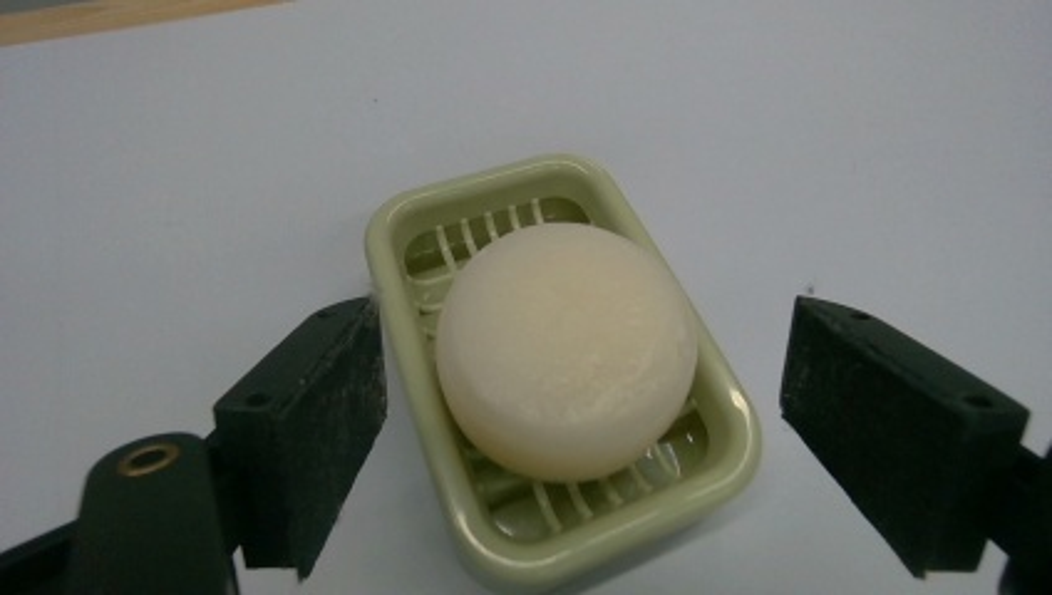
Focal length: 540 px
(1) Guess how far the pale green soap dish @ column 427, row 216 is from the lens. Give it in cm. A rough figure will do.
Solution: 18 centimeters
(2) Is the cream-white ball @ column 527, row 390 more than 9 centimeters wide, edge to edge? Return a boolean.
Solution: false
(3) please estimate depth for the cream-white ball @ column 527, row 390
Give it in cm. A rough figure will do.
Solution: 13 centimeters
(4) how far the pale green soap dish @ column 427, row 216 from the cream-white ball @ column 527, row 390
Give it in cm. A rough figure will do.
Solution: 8 centimeters
